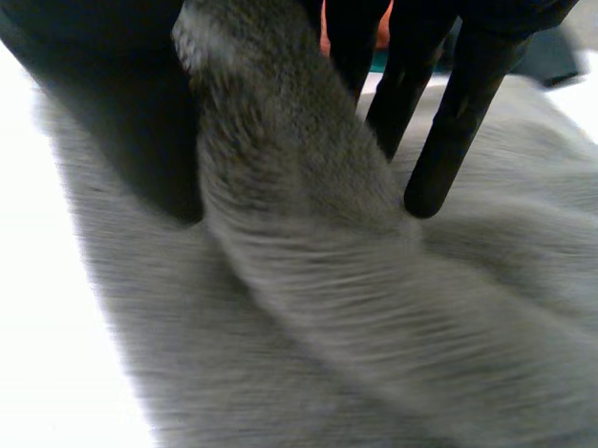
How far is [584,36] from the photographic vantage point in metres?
0.557

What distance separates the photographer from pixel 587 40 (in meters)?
0.553

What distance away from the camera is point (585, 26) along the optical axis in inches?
21.75

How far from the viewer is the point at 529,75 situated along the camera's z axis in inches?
13.68
